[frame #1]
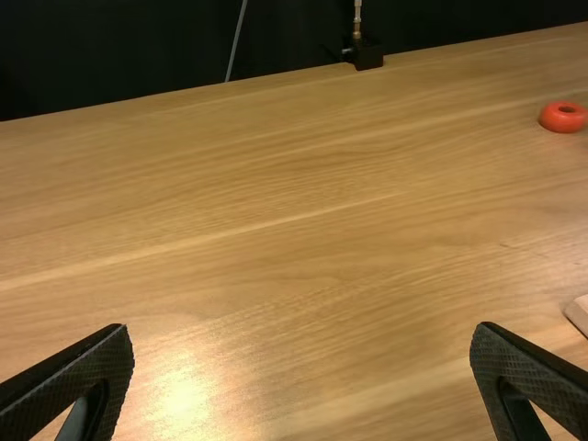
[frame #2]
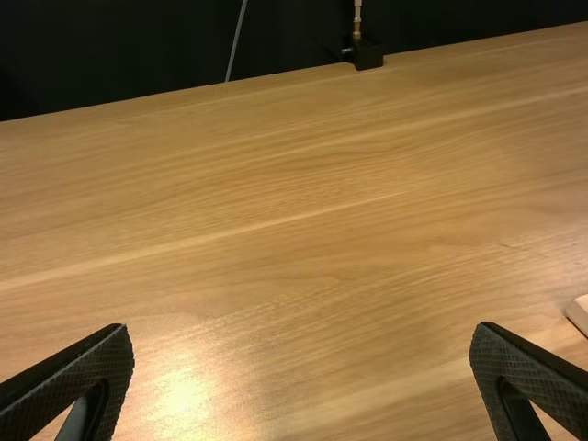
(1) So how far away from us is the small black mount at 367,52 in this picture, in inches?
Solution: Roughly 21.9 in
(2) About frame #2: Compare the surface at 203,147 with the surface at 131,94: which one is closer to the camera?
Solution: The surface at 203,147
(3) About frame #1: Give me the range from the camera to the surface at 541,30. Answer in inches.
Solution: Roughly 25.5 in
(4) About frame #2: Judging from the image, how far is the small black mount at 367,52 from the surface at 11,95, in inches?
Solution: Roughly 23.2 in
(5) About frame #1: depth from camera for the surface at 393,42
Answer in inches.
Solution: Roughly 27.6 in
